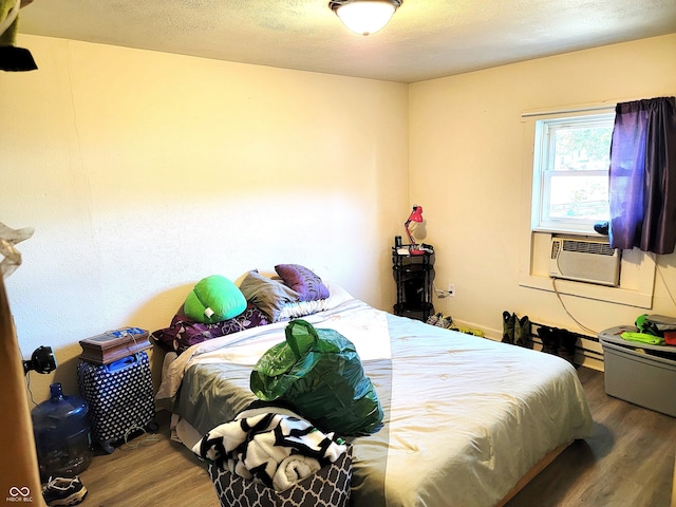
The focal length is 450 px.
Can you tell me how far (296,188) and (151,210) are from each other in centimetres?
117

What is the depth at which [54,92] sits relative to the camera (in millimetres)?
2561

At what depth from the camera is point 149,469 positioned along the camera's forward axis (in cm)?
249

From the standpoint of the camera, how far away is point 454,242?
14.1 feet

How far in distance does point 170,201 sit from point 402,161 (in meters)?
2.34

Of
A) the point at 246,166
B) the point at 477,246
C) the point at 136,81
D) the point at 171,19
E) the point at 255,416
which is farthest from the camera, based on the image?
the point at 477,246

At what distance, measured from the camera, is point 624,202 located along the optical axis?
307 cm

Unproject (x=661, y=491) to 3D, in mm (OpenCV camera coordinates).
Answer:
(1559, 1147, 2186)

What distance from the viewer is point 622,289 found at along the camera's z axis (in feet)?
10.7

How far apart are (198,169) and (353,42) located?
1344mm

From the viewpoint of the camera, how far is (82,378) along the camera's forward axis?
2607mm

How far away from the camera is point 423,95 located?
170 inches

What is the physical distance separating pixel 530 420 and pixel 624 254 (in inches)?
69.2

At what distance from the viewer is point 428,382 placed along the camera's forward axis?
2354mm

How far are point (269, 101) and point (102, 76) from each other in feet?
3.87

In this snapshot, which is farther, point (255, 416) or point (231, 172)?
point (231, 172)

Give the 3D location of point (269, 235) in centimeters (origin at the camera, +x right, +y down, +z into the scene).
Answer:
(-54, -15, 359)

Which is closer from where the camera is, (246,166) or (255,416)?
(255,416)

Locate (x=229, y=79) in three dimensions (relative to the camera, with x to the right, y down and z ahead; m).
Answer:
(-0.78, -1.25, 3.26)

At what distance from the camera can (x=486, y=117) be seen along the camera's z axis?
389 centimetres

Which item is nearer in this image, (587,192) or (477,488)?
(477,488)

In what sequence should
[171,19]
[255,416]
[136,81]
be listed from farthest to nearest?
[136,81], [171,19], [255,416]

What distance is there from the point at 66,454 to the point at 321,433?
5.46ft
